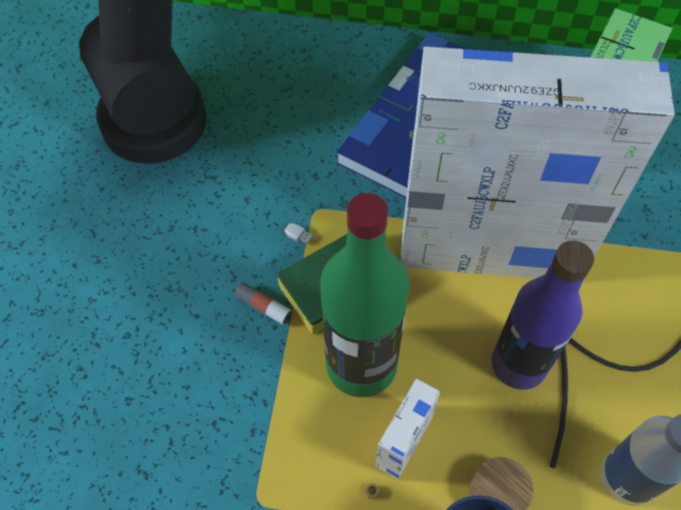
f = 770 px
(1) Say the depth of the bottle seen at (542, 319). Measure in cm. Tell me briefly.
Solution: Roughly 67.3 cm from the viewpoint.
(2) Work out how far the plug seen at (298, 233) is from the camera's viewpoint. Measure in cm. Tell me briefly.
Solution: About 88.9 cm.
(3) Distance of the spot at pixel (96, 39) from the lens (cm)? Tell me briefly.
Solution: The spot at pixel (96, 39) sits about 87.1 cm away.
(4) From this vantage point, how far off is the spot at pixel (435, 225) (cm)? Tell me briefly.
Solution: It's about 79.2 cm away.
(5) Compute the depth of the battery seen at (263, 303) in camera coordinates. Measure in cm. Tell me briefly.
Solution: 83.7 cm or so.
